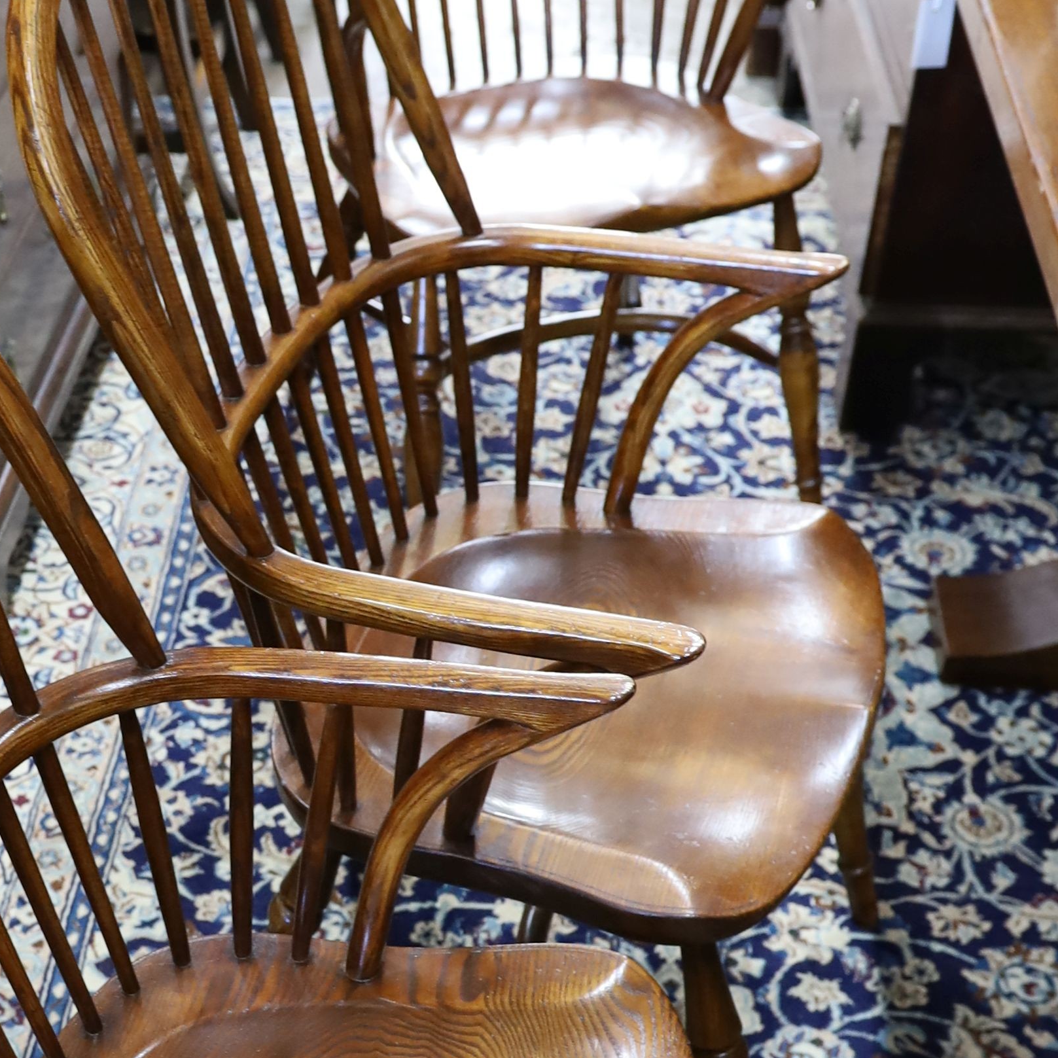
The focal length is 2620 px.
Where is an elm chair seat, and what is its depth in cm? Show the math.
Pixel: (679, 739)
Opposite edges: (292, 795), (882, 647)
Size in the image = sqrt((882 - 292)^2 + (795 - 647)^2) = 608 px
True size ≈ 43.6 cm
Depth = focal length * true size / size in the image = 2620 * 43.6 / 608 = 187.9 cm
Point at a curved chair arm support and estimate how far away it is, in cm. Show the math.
Pixel: (450, 614)
Opposite edges: (201, 532), (694, 660)
Size in the image = sqrt((694 - 201)^2 + (660 - 532)^2) = 509 px
True size ≈ 31.3 cm
Depth = focal length * true size / size in the image = 2620 * 31.3 / 509 = 161.1 cm
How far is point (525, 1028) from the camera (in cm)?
168.4
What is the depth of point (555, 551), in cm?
203.6
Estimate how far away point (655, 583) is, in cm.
199.9
